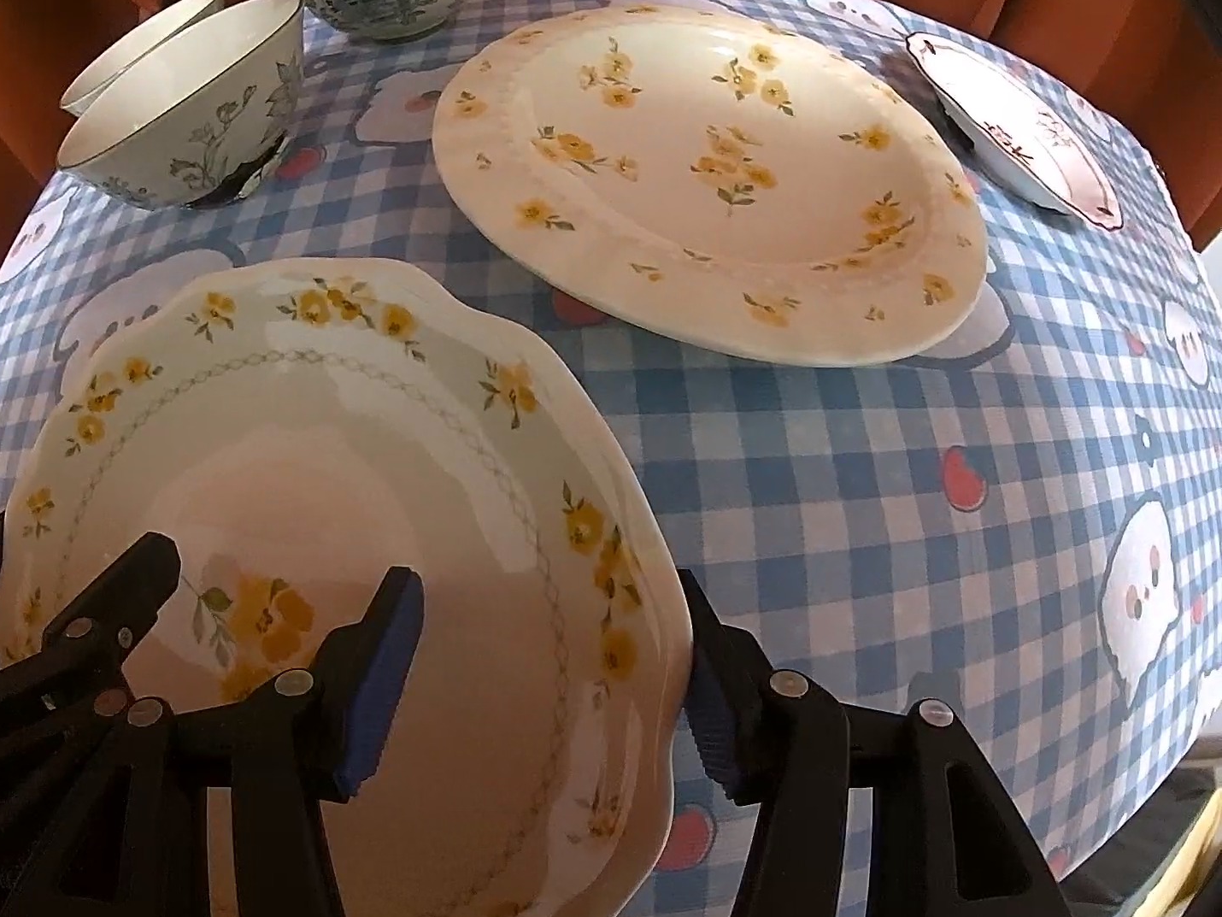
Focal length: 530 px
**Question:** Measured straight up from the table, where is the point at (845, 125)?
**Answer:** Its height is 19 millimetres.

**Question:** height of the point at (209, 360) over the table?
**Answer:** Its height is 23 millimetres.

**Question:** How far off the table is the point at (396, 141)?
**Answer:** It's 0 millimetres up.

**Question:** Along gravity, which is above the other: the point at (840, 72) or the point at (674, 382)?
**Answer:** The point at (840, 72) is higher.

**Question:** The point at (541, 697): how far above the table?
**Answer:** Its height is 16 millimetres.

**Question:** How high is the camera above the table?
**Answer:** It's 136 millimetres up.

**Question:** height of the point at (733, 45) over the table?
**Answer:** It's 26 millimetres up.

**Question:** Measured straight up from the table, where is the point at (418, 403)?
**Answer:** Its height is 19 millimetres.

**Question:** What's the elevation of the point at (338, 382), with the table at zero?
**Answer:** It's 18 millimetres up.

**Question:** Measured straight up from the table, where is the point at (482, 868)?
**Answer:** Its height is 15 millimetres.

